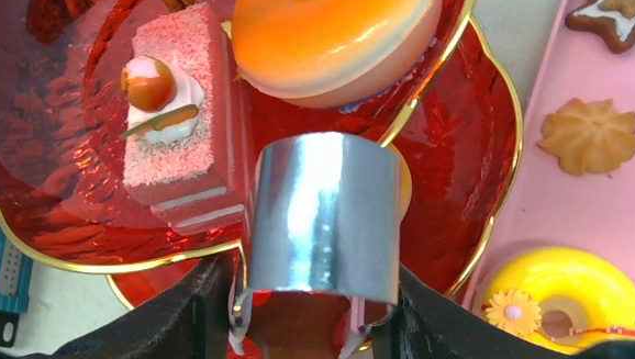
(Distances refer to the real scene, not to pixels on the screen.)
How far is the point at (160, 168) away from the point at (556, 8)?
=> 26.0cm.
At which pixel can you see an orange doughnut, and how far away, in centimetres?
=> (337, 9), 13.6cm
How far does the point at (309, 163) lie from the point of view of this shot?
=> 9.8cm.
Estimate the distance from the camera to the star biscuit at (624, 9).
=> 25.3cm.
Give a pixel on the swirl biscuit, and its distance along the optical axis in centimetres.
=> (590, 135), 23.3cm
